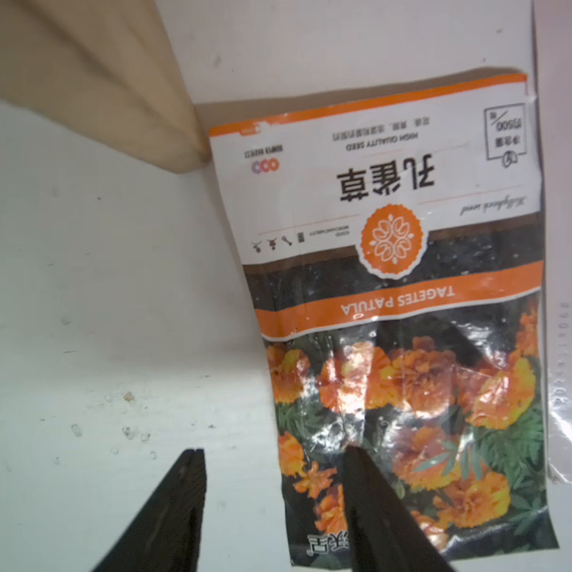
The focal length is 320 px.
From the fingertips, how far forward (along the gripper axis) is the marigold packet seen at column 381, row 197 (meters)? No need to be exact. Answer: Close to 0.05 meters.
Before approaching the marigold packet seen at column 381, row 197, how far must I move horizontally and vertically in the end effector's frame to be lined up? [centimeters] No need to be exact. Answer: Shift 4 centimeters to the right and 6 centimeters up.
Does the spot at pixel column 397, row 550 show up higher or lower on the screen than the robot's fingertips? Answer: In the image, the spot at pixel column 397, row 550 appears lower than the robot's fingertips.
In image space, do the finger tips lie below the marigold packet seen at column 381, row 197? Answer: Yes.
